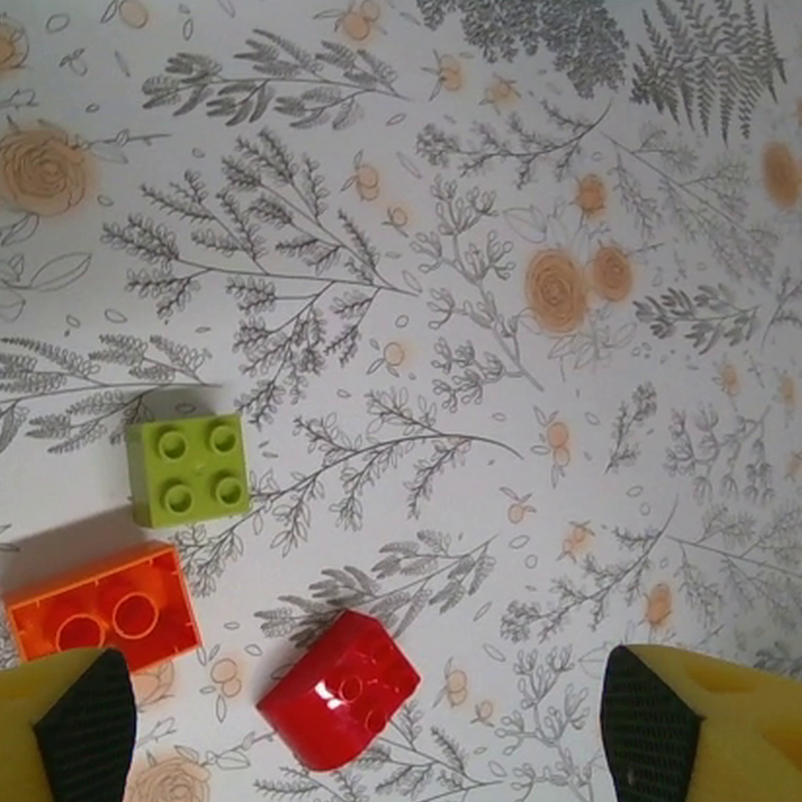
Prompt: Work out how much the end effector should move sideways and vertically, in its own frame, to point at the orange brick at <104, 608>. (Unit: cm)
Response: Left 7.2 centimetres and down 7.2 centimetres

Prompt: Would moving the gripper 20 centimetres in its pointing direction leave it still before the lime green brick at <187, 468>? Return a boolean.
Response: False

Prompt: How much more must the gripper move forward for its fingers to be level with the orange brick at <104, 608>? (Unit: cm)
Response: 9.6 centimetres

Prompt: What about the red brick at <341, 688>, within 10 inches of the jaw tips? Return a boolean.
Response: True

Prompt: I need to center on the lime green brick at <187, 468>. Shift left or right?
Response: Left

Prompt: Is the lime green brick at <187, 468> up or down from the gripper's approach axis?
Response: Down

